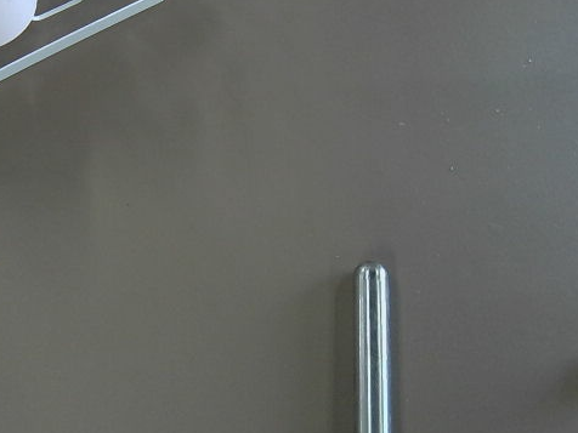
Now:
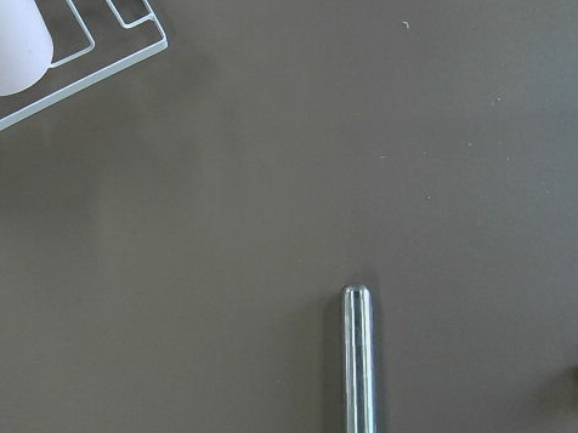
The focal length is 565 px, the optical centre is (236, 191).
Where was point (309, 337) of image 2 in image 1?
[319, 319]
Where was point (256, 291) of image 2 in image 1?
[263, 270]
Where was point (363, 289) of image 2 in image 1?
[379, 268]
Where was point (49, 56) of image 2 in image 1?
[32, 7]
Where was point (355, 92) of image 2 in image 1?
[373, 52]
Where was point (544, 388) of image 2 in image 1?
[570, 374]
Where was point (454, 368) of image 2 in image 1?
[475, 352]
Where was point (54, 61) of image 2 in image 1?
[38, 13]
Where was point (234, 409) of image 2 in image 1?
[239, 395]
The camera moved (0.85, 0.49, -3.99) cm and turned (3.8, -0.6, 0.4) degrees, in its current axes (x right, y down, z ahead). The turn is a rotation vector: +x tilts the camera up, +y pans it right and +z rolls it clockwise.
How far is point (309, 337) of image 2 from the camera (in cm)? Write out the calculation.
In image 1: (319, 319)
Lens distortion: small
With the camera's turn undone = (319, 319) rotated by (-3.8, 0.6, -0.4) degrees = (328, 359)
Parallax in y = 359 - 337 = 22 px
Pixels from centre = 359 - 191 = 168 px
Depth = (focal length * move down - pixels from centre * move ahead) / parallax = (565 * 0.49 - 168 * (-3.99)) / 22 = (276.85 - (-670.32)) / 22 = 947.17 / 22 = 43.1 cm
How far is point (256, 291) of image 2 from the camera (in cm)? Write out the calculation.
In image 1: (263, 270)
Lens distortion: small
With the camera's turn undone = (263, 270) rotated by (-3.8, 0.6, -0.4) degrees = (270, 308)
Parallax in y = 308 - 291 = 17 px
Pixels from centre = 308 - 191 = 117 px
Depth = (focal length * move down - pixels from centre * move ahead) / parallax = (565 * 0.49 - 117 * (-3.99)) / 17 = (276.85 - (-466.83)) / 17 = 743.68 / 17 = 43.7 cm
